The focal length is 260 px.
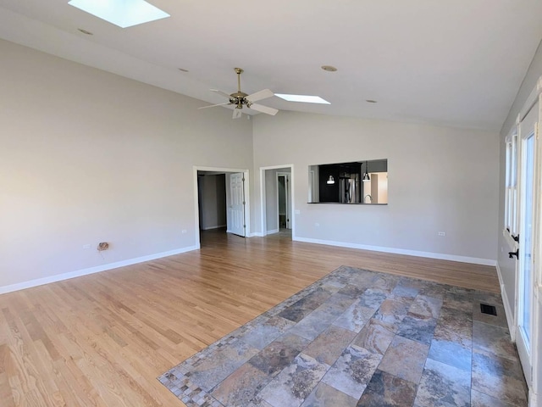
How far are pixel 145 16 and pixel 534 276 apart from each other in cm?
377

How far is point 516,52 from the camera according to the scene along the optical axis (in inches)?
70.4

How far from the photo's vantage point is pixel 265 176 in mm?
8445

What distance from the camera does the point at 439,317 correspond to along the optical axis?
2.96 metres

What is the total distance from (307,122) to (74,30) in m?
5.05

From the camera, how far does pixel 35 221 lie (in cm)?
423

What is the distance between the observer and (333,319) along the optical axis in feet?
9.75

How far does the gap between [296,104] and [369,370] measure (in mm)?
4552

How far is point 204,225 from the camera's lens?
9.94 m

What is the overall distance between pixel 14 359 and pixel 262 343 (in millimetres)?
2215

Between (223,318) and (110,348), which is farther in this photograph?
(223,318)

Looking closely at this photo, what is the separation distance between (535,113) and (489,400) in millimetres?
1995

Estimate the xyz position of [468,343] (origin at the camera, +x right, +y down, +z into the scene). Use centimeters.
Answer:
(184, 130, 245)

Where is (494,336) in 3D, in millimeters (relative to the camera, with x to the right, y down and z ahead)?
(2177, 1288, 2561)

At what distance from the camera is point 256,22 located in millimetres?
2092

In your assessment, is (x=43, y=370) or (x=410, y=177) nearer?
(x=43, y=370)

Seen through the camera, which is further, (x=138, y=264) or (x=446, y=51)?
(x=138, y=264)

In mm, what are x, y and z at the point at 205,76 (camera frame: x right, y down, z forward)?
(-1039, -2004, 4172)

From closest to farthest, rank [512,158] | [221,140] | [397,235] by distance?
[512,158] → [397,235] → [221,140]

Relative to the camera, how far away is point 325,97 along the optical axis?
4.14 m

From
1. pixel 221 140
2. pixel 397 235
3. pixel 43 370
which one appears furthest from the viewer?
pixel 221 140

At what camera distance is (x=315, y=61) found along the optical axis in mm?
2617

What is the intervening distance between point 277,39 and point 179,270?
13.8 feet
